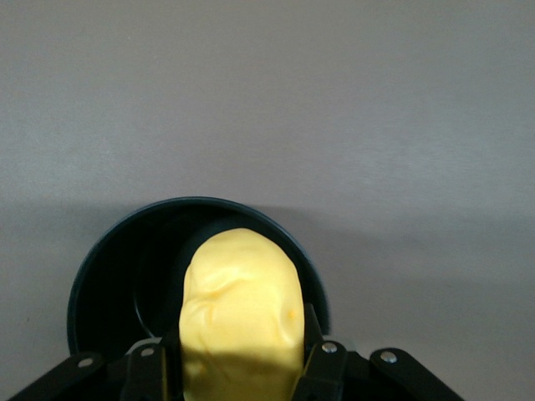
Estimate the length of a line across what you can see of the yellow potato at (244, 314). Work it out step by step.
True size: about 4.8 cm
Endpoints: (180, 314), (303, 314)
Size in the image = 303 - 180 = 123 px
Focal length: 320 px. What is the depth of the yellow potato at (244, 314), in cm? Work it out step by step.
Depth = focal length * true size / size in the image = 320 * 4.8 / 123 = 12.5 cm
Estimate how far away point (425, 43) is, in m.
0.286
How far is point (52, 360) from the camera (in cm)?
30.0
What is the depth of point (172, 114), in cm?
29.1
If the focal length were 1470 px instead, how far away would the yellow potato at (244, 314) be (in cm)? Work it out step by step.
Depth = focal length * true size / size in the image = 1470 * 4.8 / 123 = 57.4 cm
